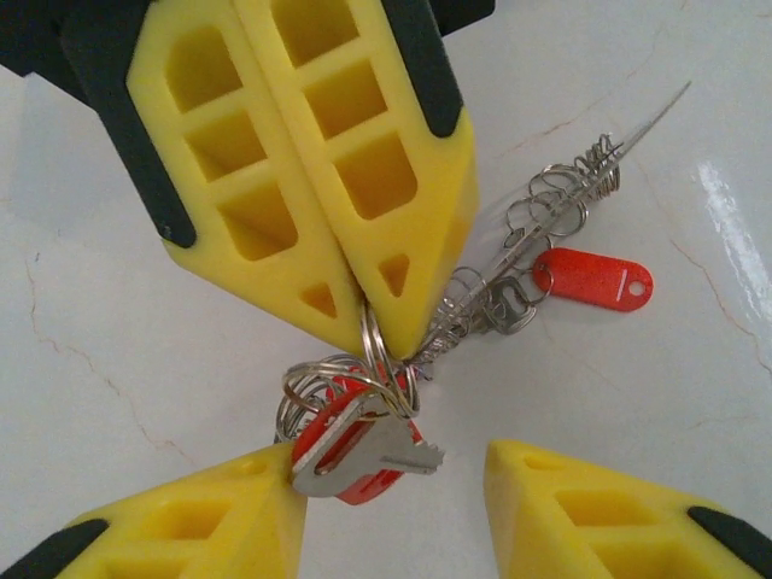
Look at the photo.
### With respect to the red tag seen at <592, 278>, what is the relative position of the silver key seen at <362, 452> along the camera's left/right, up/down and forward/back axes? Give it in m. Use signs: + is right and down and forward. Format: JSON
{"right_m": -0.093, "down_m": 0.034, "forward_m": -0.119}

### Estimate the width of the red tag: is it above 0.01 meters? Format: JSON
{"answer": true}

